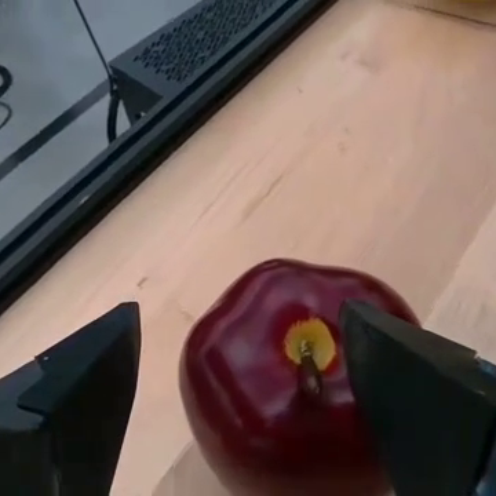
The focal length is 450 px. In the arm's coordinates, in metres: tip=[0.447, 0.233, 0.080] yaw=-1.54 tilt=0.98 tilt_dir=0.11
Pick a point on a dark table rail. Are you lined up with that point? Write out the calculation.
Dark table rail: at (31, 248)
Where the gripper would land, going straight down: (241, 338)
Error right in the picture ≈ -0.099 m
Error up in the picture ≈ 0.078 m
Picture right, in the arm's axes = (cos(yaw), sin(yaw)) = (cos(-1.54), sin(-1.54)) = (0.031, -1.000)
Picture up, in the arm's axes = (-sin(yaw), cos(yaw)) = (1.000, 0.031)
Move = error right * picture right + error up * picture up = -0.099 * (0.031, -1.000) + 0.078 * (1.000, 0.031) = (0.075, 0.101) m
New position = tip + move = (0.447, 0.233) + (0.075, 0.101) = (0.522, 0.334) m
Length of the move = sqrt(0.075^2 + 0.101^2) = 0.126 m
Lined up (within 0.02 m)? 0.126 >= 0.02, so no
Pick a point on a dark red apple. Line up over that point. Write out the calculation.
Dark red apple: at (265, 393)
Where the gripper would land, going straight down: (241, 338)
Error right in the picture ≈ 0.005 m
Error up in the picture ≈ -0.015 m
Picture right, in the arm's axes = (cos(yaw), sin(yaw)) = (cos(-1.54), sin(-1.54)) = (0.031, -1.000)
Picture up, in the arm's axes = (-sin(yaw), cos(yaw)) = (1.000, 0.031)
Move = error right * picture right + error up * picture up = 0.005 * (0.031, -1.000) + (-0.015) * (1.000, 0.031) = (-0.015, -0.005) m
New position = tip + move = (0.447, 0.233) + (-0.015, -0.005) = (0.432, 0.228) m
Length of the move = sqrt((-0.015)^2 + (-0.005)^2) = 0.016 m
Lined up already (within 0.02 m)? 0.016 < 0.02, so yes
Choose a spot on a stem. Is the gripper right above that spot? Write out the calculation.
Stem: at (309, 361)
Where the gripper would land, going straight down: (241, 338)
Error right in the picture ≈ 0.016 m
Error up in the picture ≈ -0.008 m
Picture right, in the arm's axes = (cos(yaw), sin(yaw)) = (cos(-1.54), sin(-1.54)) = (0.031, -1.000)
Picture up, in the arm's axes = (-sin(yaw), cos(yaw)) = (1.000, 0.031)
Move = error right * picture right + error up * picture up = 0.016 * (0.031, -1.000) + (-0.008) * (1.000, 0.031) = (-0.008, -0.016) m
New position = tip + move = (0.447, 0.233) + (-0.008, -0.016) = (0.439, 0.217) m
Length of the move = sqrt((-0.008)^2 + (-0.016)^2) = 0.018 m
Lined up (within 0.02 m)? 0.018 < 0.02, so yes
